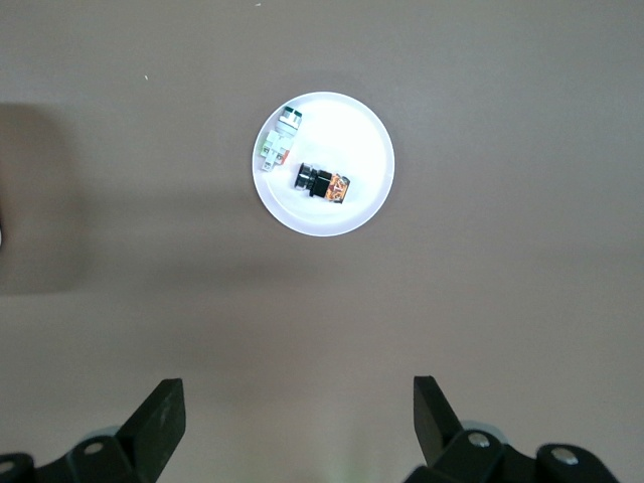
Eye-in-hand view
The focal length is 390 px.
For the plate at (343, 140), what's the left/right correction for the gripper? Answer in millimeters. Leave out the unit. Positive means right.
40
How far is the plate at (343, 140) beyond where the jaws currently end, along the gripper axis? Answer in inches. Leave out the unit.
14.4
